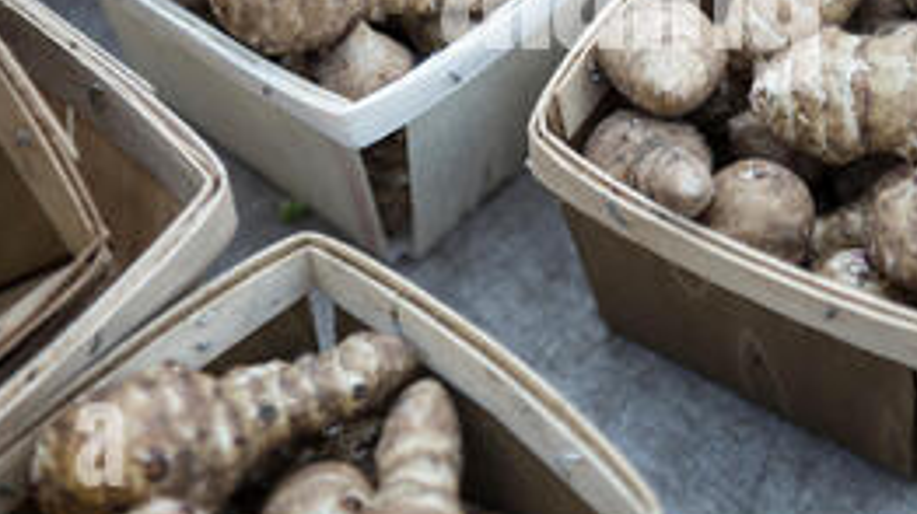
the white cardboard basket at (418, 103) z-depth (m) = 0.510
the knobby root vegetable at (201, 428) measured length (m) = 0.079
